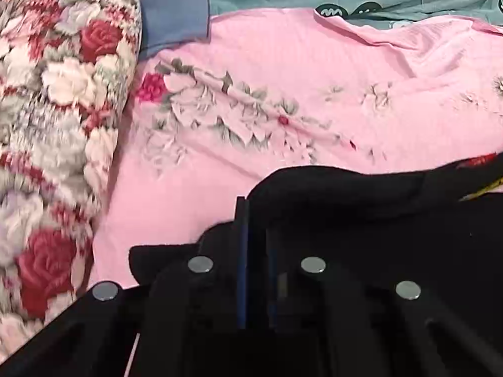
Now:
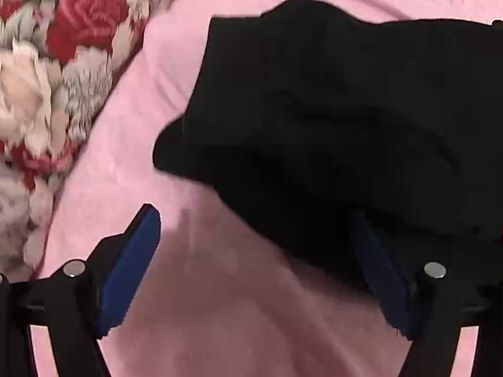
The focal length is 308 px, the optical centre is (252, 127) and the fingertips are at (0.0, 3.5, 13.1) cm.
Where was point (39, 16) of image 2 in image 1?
[9, 285]
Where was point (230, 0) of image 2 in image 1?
[161, 203]
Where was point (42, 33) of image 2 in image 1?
[18, 299]
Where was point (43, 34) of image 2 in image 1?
[18, 300]
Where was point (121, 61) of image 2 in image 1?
[80, 282]
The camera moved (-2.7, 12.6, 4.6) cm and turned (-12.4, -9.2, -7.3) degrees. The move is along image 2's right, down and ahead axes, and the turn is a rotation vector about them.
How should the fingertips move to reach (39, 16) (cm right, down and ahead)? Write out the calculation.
In image 1: (9, 285)
Lens distortion: too large to triangulate
Depth by eye ≈ 14.9 cm
Right of the camera ≈ -13.3 cm
Down from the camera ≈ -6.9 cm
From the fingertips = (right, down, depth) − fingertips = (-13.3, -6.9, 14.9) − (0.0, 3.5, 13.1) = (-13.3, -10.4, 1.8) cm
If I closed now, would that point be between the fingertips? no
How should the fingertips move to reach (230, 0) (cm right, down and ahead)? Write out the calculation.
In image 1: (161, 203)
Lens distortion: too large to triangulate
Depth by eye ≈ 27.8 cm
Right of the camera ≈ -2.1 cm
Down from the camera ≈ -12.2 cm
From the fingertips = (right, down, depth) − fingertips = (-2.1, -12.2, 27.8) − (0.0, 3.5, 13.1) = (-2.1, -15.7, 14.7) cm
If I closed now, would that point be between the fingertips? no
